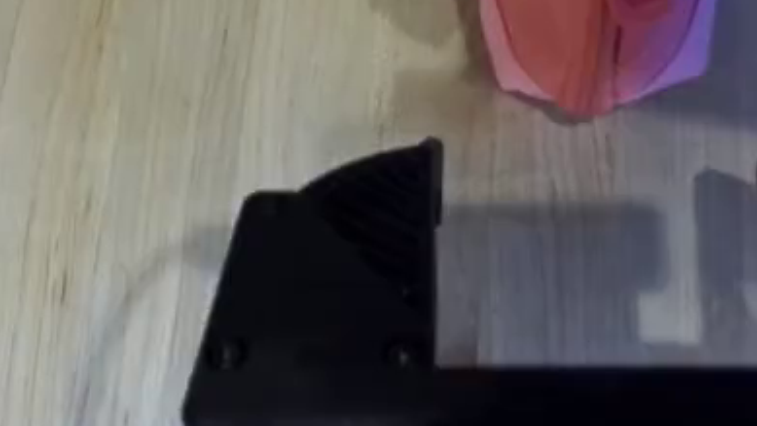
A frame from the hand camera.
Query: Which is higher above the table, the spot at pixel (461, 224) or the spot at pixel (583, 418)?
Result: spot at pixel (583, 418)
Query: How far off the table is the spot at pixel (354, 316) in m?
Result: 0.146
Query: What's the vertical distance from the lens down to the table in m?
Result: 0.255
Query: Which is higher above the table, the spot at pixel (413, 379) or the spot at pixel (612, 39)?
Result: spot at pixel (413, 379)
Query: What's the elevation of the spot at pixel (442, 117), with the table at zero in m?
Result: 0.000
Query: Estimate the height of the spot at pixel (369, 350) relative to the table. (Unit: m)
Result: 0.150
